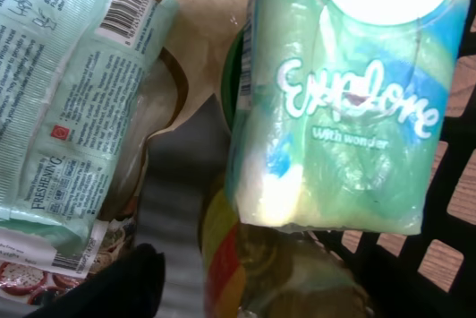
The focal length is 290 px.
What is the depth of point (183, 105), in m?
0.156
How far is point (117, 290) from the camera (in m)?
0.068
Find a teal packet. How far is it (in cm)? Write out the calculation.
Position in the image: (350, 58)
Endpoints: (239, 96), (442, 120)
Span in the image = √((442 - 239)² + (120 - 96)²) = 204 px
Physical span ≈ 4.9 cm
Distance from the camera = focal length × physical span / span in the image = 290 × 4.9 / 204 = 7.0 cm
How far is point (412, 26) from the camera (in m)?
0.065
